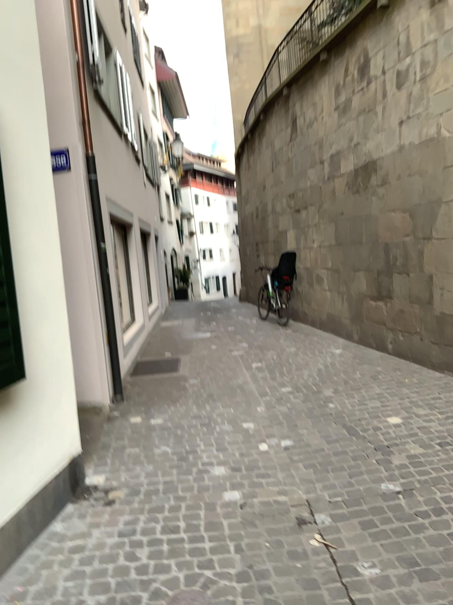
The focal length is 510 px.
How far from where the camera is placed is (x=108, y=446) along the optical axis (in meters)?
3.95

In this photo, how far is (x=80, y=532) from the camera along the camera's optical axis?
9.03 ft

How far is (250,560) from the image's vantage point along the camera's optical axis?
2.45 metres

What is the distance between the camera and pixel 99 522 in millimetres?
2844

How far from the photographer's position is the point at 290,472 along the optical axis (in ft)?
11.0

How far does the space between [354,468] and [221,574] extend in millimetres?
1317

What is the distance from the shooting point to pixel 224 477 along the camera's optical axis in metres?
3.33

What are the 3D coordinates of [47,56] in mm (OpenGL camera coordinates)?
(-1142, 1544, -3211)

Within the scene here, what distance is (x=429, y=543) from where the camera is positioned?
247cm

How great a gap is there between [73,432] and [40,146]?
1781 mm

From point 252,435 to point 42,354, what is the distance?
6.07 ft

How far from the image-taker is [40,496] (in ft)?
9.25

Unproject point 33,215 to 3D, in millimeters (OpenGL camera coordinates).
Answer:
(-1113, 489, -2900)

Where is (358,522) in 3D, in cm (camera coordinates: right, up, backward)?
(70, -118, -271)

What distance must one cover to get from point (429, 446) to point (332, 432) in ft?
2.41

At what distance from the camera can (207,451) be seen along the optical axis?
3.77 metres

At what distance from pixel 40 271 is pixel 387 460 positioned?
8.28ft
